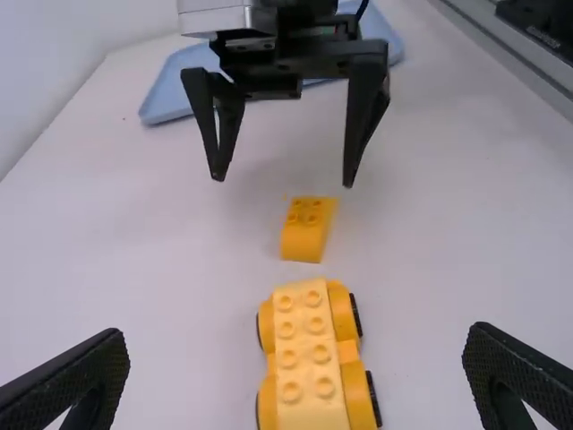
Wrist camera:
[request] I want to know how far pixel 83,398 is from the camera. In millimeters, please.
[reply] 80
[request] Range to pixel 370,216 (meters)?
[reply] 0.283
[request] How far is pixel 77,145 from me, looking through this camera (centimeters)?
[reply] 50.9
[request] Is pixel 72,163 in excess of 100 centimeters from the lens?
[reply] No.
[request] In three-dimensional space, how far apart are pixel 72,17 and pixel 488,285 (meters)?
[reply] 0.901
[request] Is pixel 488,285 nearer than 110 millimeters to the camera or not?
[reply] No.
